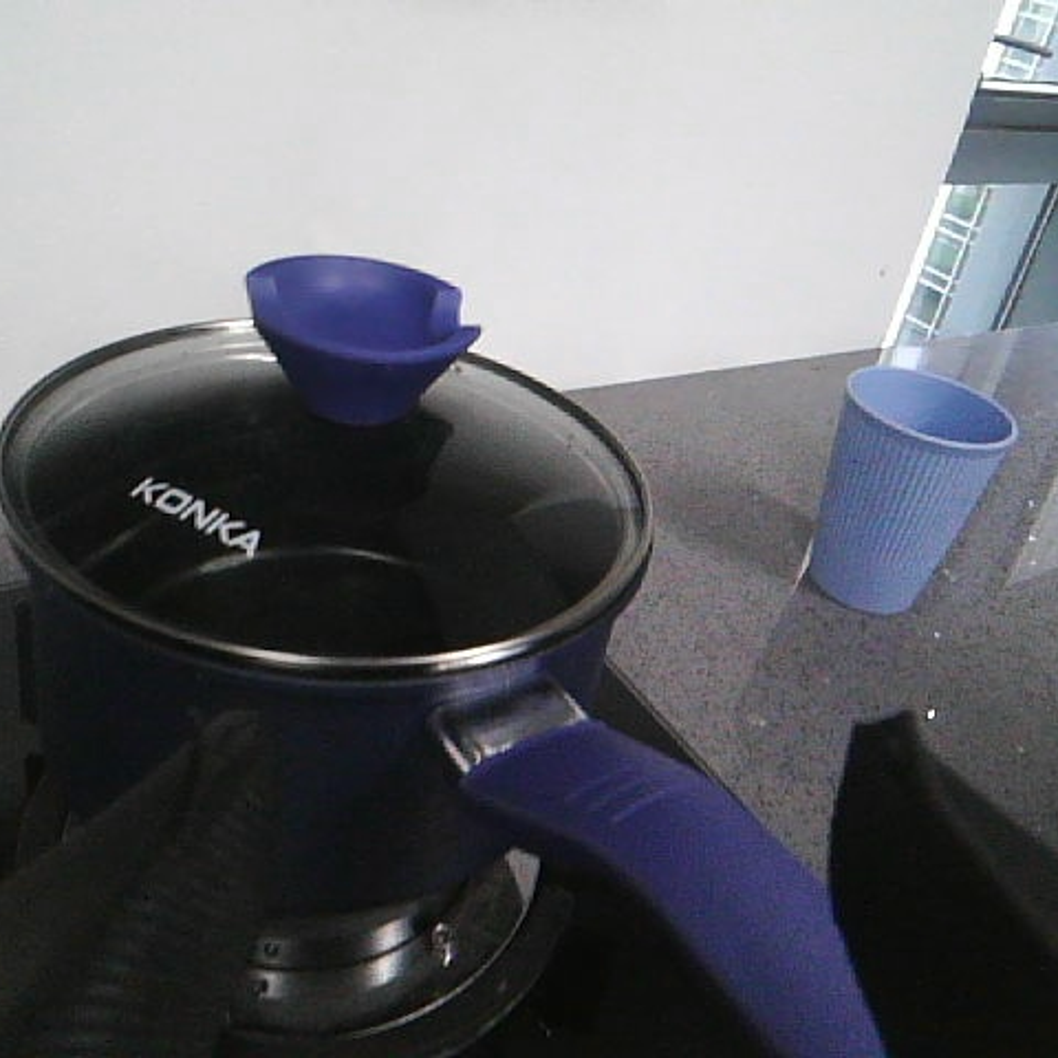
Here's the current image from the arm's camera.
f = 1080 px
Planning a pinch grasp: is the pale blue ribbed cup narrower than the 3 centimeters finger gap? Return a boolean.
false
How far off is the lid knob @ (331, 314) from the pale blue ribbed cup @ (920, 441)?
29.8 centimeters
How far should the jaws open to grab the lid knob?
4.7 centimeters
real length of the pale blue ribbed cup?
12.1 centimeters
